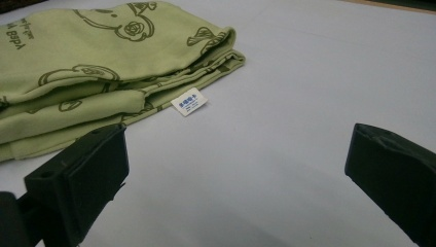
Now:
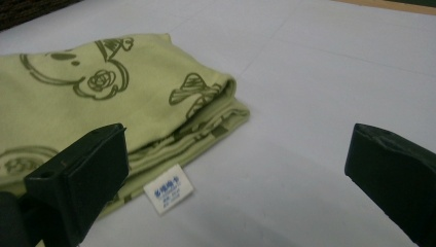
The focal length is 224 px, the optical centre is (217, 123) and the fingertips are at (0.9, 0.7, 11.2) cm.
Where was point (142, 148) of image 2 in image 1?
[167, 75]
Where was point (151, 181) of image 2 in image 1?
[176, 98]
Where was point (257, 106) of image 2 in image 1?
[250, 58]
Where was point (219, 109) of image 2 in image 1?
[223, 52]
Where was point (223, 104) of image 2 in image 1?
[226, 49]
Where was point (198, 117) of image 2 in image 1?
[208, 57]
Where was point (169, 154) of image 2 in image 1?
[187, 79]
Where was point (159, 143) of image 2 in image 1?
[180, 72]
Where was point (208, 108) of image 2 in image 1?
[215, 51]
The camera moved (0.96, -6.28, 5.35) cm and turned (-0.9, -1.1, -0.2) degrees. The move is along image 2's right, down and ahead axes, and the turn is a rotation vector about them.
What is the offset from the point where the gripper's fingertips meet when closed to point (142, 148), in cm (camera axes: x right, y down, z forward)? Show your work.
Match in image 1: (167, 75)
Lens distortion: small
With the camera's turn undone = (167, 75) rotated by (0.9, 1.1, 0.2) degrees = (172, 71)
Shift in y = 71 - 148 = -77 px
Pixels from centre = 71 - 123 = -52 px
Depth = (focal length · move down - pixels from centre · move ahead) / shift = (224 · (-6.28) - (-52) · 5.35) / (-77) = (-1406.72 - (-278.2)) / (-77) = -1128.52 / (-77) = 14.7 cm
Right of the camera = (x - centre x) · depth / focal length = (142 - 217) · 14.7 / 224 = -4.9 cm
Down from the camera = (y - centre y) · depth / focal length = (148 - 123) · 14.7 / 224 = 1.6 cm
From the fingertips = (right, down, depth) - fingertips = (-4.9, 1.6, 14.7) - (0.9, 0.7, 11.2) = (-5.8, 0.9, 3.5) cm
Would closing now pinch that exact spot? no
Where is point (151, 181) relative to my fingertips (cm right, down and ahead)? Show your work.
Match in image 1: (176, 98)
Lens distortion: small
With the camera's turn undone = (176, 98) rotated by (0.9, 1.1, 0.2) degrees = (180, 94)
Shift in y = 94 - 181 = -87 px
Pixels from centre = 94 - 123 = -29 px
Depth = (focal length · move down - pixels from centre · move ahead) / shift = (224 · (-6.28) - (-29) · 5.35) / (-87) = (-1406.72 - (-155.15)) / (-87) = -1251.57 / (-87) = 14.4 cm
Right of the camera = (x - centre x) · depth / focal length = (151 - 217) · 14.4 / 224 = -4.2 cm
Down from the camera = (y - centre y) · depth / focal length = (181 - 123) · 14.4 / 224 = 3.7 cm
From the fingertips = (right, down, depth) - fingertips = (-4.2, 3.7, 14.4) - (0.9, 0.7, 11.2) = (-5.1, 3.0, 3.2) cm
Would closing now pinch that exact spot? no
